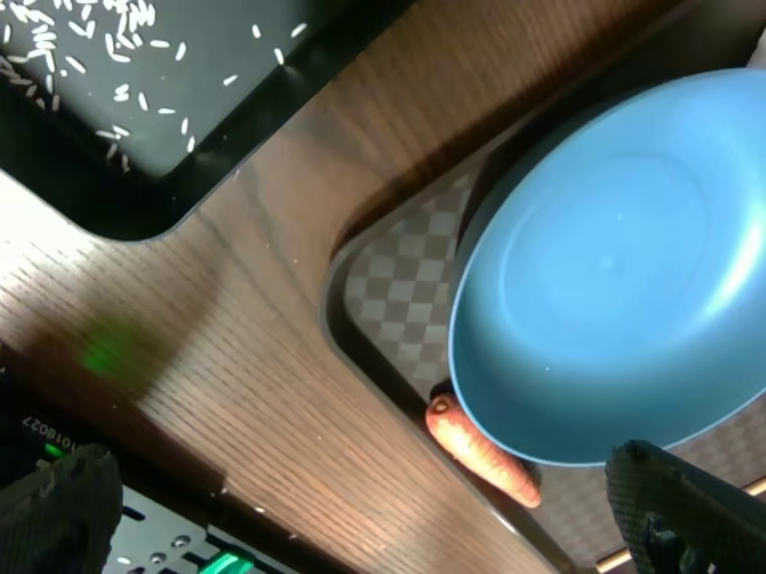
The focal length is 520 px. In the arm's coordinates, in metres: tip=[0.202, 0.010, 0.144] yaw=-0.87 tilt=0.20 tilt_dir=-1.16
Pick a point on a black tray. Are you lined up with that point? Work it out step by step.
Black tray: pixel (42, 145)
Where the gripper would land: (291, 196)
Gap right in the picture ≈ -0.088 m
Gap up in the picture ≈ 0.029 m
Picture right, in the arm's axes = (cos(yaw), sin(yaw)) = (cos(-0.87), sin(-0.87)) = (0.645, -0.764)
Picture up, in the arm's axes = (-sin(yaw), cos(yaw)) = (0.764, 0.645)
Move = gap right × picture right + gap up × picture up = -0.088 × (0.645, -0.764) + 0.029 × (0.764, 0.645) = (-0.035, 0.086) m
Target = tip + move = (0.202, 0.010) + (-0.035, 0.086) = (0.167, 0.096) m
Length of the move = √((-0.035)² + 0.086²) = 0.093 m
Lined up (within 0.02 m)? 0.093 ≥ 0.02, so no
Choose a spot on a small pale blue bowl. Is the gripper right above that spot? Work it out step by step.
Small pale blue bowl: pixel (666, 260)
Where the gripper would land: (291, 196)
Gap right in the picture ≈ 0.195 m
Gap up in the picture ≈ -0.044 m
Picture right, in the arm's axes = (cos(yaw), sin(yaw)) = (cos(-0.87), sin(-0.87)) = (0.645, -0.764)
Picture up, in the arm's axes = (-sin(yaw), cos(yaw)) = (0.764, 0.645)
Move = gap right × picture right + gap up × picture up = 0.195 × (0.645, -0.764) + (-0.044) × (0.764, 0.645) = (0.092, -0.177) m
Target = tip + move = (0.202, 0.010) + (0.092, -0.177) = (0.294, -0.167) m
Length of the move = √(0.092² + (-0.177)²) = 0.199 m
Lined up (within 0.02 m)? 0.199 ≥ 0.02, so no
